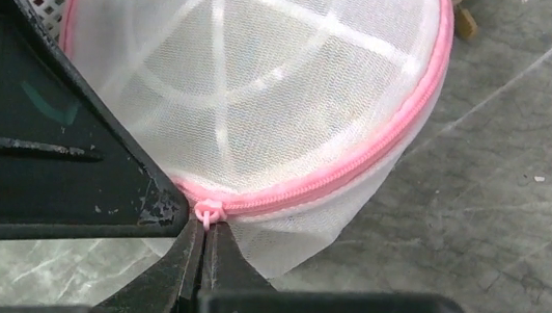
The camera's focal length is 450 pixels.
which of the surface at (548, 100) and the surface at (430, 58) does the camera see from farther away surface at (548, 100)
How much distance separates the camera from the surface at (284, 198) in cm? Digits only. 14.2
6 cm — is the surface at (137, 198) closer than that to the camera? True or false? false
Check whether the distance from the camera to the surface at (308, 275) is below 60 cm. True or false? true
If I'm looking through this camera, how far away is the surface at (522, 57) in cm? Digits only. 26.6
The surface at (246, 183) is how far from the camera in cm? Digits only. 14.3
